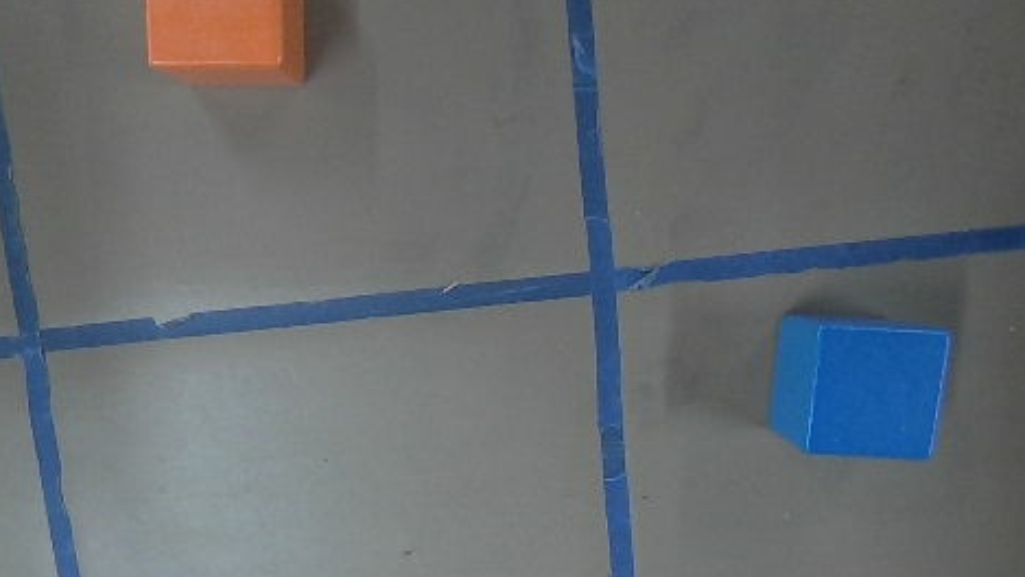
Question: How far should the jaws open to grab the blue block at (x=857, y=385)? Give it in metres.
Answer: Roughly 0.063 m.

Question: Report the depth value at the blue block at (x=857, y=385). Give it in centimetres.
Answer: Maybe 37.5 cm.

